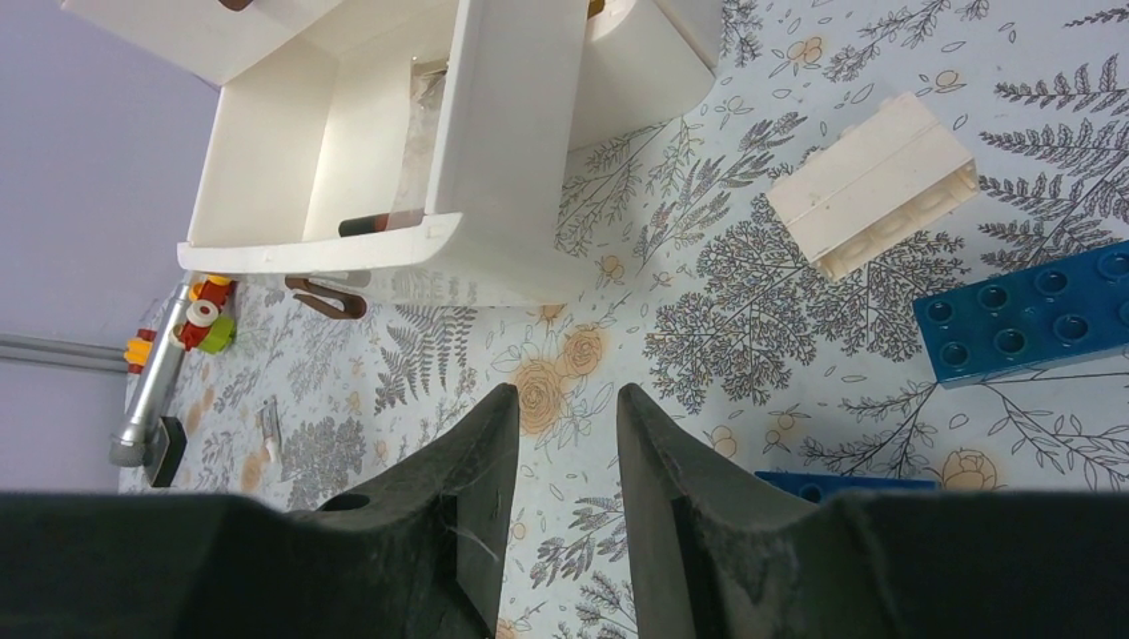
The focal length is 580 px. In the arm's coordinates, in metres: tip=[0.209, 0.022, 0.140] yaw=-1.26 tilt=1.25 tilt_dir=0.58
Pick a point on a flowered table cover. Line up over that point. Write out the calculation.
Flowered table cover: pixel (774, 353)
Where the gripper would land: (765, 434)
Gap right in the picture ≈ 0.007 m
Gap up in the picture ≈ 0.035 m
Picture right, in the arm's axes = (cos(yaw), sin(yaw)) = (cos(-1.26), sin(-1.26)) = (0.306, -0.952)
Picture up, in the arm's axes = (-sin(yaw), cos(yaw)) = (0.952, 0.306)
Move = gap right · picture right + gap up · picture up = 0.007 · (0.306, -0.952) + 0.035 · (0.952, 0.306) = (0.035, 0.004) m
New position = tip + move = (0.209, 0.022) + (0.035, 0.004) = (0.244, 0.026) m
Distance to move = √(0.035² + 0.004²) = 0.035 m
Lined up to begin with (within 0.02 m)? 0.035 ≥ 0.02, so no
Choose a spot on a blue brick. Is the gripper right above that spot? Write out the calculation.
Blue brick: pixel (1040, 316)
Where the gripper would land: (765, 434)
Gap right in the picture ≈ 0.102 m
Gap up in the picture ≈ 0.030 m
Picture right, in the arm's axes = (cos(yaw), sin(yaw)) = (cos(-1.26), sin(-1.26)) = (0.306, -0.952)
Picture up, in the arm's axes = (-sin(yaw), cos(yaw)) = (0.952, 0.306)
Move = gap right · picture right + gap up · picture up = 0.102 · (0.306, -0.952) + 0.030 · (0.952, 0.306) = (0.060, -0.088) m
New position = tip + move = (0.209, 0.022) + (0.060, -0.088) = (0.269, -0.066) m
Distance to move = √(0.060² + (-0.088)²) = 0.107 m
Lined up (within 0.02 m)? 0.107 ≥ 0.02, so no
